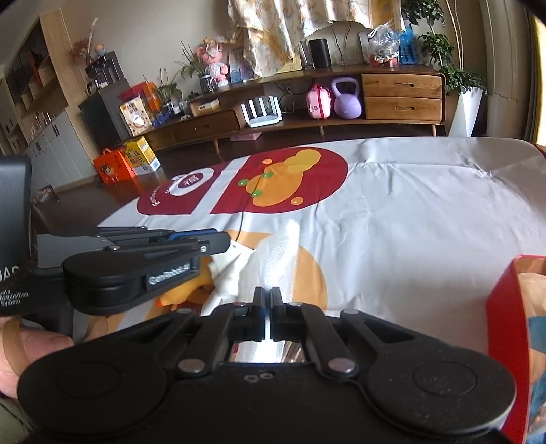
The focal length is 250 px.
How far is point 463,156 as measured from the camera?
14.26 inches

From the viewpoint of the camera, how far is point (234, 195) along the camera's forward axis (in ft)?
1.44

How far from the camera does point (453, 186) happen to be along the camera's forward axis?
1.033 ft

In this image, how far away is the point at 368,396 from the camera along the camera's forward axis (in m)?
0.04

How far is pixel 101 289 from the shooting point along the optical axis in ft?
0.31

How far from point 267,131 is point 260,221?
1564 mm

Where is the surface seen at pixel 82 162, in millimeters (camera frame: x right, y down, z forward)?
(-2198, -829, 2329)

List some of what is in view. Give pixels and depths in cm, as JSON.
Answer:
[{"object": "white towel", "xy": [273, 263], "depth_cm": 15.0}]

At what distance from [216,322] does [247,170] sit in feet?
1.44

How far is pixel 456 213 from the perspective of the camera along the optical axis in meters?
0.28

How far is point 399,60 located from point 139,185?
2.15 meters

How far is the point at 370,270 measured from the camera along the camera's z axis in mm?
259

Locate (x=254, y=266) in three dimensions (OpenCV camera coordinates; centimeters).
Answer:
(-0.9, 2.1, 15.7)

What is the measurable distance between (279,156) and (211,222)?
213 mm

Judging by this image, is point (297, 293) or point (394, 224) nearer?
point (297, 293)

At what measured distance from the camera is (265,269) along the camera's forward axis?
0.15 meters

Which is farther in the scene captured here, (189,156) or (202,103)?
(189,156)

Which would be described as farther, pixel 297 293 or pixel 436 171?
pixel 436 171
